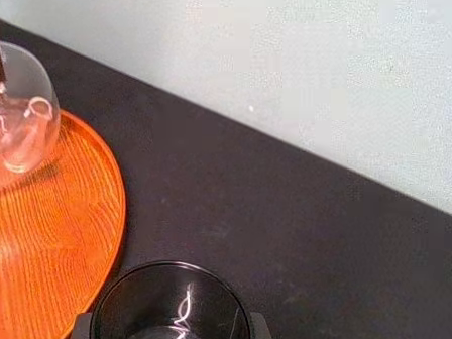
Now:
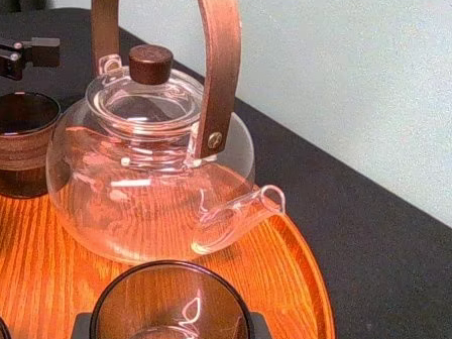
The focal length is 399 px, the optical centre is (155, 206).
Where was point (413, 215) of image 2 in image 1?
[204, 115]
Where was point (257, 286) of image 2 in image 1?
[75, 190]
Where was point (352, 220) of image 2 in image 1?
[156, 128]
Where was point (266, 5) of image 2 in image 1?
out of view
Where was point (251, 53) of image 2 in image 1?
[63, 3]
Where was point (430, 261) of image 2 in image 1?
[213, 146]
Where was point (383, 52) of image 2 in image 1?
out of view
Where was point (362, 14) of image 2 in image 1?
out of view
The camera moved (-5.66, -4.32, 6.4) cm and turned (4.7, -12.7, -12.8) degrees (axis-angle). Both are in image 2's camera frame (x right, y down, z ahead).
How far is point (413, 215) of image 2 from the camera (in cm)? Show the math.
Same point in image 1: (204, 115)
Lens distortion: small
Corrected for the turn = (204, 115) rotated by (-4.7, 12.7, 12.8) degrees = (312, 168)
Disparity in x = 312 - 413 = -101 px
Pixels from centre = 312 - 155 = 157 px
Depth = (focal length × move right - pixels from centre × move ahead) / disparity = (399 × (-5.66) - 157 × 6.4) / (-101) = (-2258.34 - 1004.8) / (-101) = -3263.14 / (-101) = 32.3 cm
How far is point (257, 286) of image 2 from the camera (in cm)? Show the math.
Same point in image 1: (75, 190)
Lens distortion: small
Corrected for the turn = (75, 190) rotated by (-4.7, 12.7, 12.8) degrees = (166, 215)
Disparity in x = 166 - 257 = -91 px
Pixels from centre = 166 - 155 = 11 px
Depth = (focal length × move right - pixels from centre × move ahead) / disparity = (399 × (-5.66) - 11 × 6.4) / (-91) = (-2258.34 - 70.4) / (-91) = -2328.74 / (-91) = 25.6 cm
